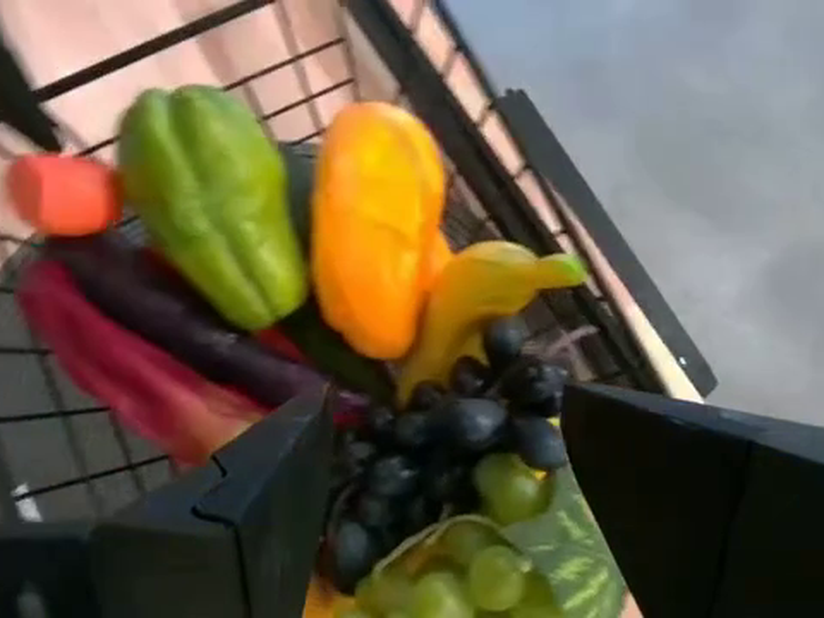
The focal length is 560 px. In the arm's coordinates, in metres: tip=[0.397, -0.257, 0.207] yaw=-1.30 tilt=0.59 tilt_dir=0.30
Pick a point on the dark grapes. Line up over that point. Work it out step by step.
Dark grapes: at (450, 436)
Going straight down, the gripper lands at: (432, 423)
Error right in the image ≈ 0.007 m
Error up in the image ≈ -0.005 m
Image right, in the arm's axes = (cos(yaw), sin(yaw)) = (cos(-1.30), sin(-1.30)) = (0.267, -0.964)
Image up, in the arm's axes = (-sin(yaw), cos(yaw)) = (0.964, 0.267)
Move = error right · image right + error up · image up = 0.007 · (0.267, -0.964) + (-0.005) · (0.964, 0.267) = (-0.003, -0.008) m
New position = tip + move = (0.397, -0.257) + (-0.003, -0.008) = (0.394, -0.265) m
Length of the move = √((-0.003)² + (-0.008)²) = 0.009 m
Lined up to begin with (within 0.02 m)? 0.009 < 0.02, so yes
